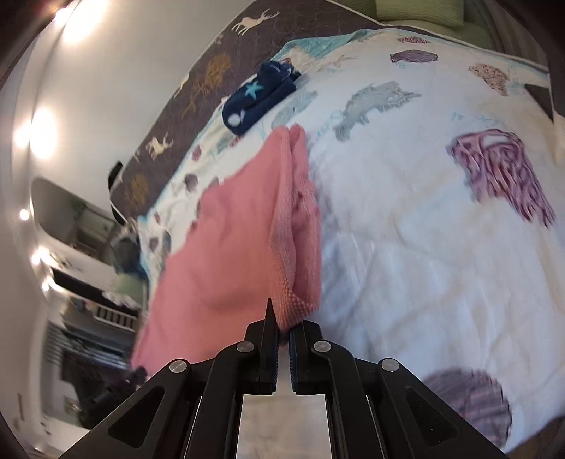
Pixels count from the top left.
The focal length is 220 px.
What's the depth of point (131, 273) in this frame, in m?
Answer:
about 1.201 m
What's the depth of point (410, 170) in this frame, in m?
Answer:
about 0.134 m
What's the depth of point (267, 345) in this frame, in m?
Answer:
about 0.083 m
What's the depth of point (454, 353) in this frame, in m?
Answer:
about 0.076 m
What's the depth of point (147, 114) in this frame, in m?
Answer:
about 1.052 m
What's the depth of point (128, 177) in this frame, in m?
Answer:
about 1.218 m
